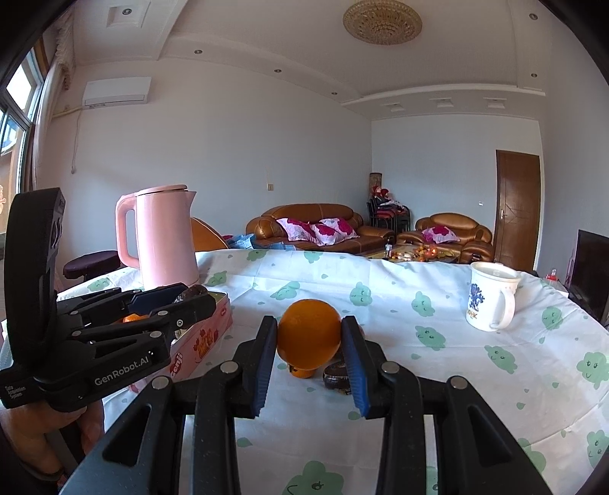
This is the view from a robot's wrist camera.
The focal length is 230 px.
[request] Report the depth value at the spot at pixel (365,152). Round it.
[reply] approximately 14 feet
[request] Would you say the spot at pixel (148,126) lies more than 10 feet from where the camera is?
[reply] no
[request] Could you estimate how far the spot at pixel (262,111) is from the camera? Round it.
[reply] approximately 9 feet
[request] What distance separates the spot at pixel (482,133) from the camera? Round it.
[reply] approximately 9 feet
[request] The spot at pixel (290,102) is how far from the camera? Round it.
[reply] approximately 10 feet
